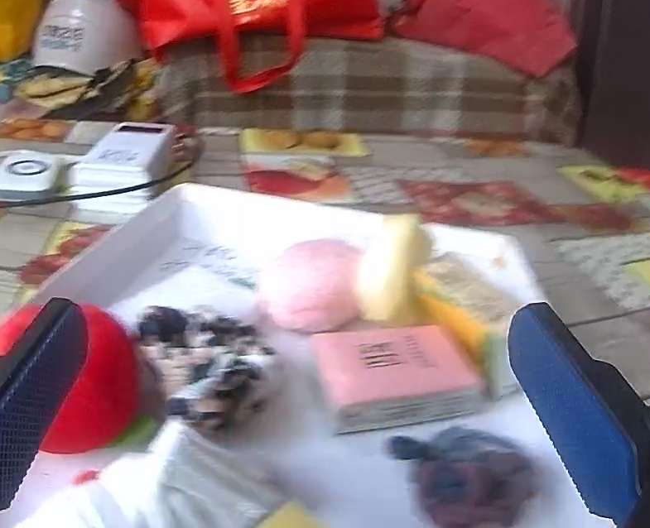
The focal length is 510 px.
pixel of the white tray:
(222, 208)
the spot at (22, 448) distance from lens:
7.8 centimeters
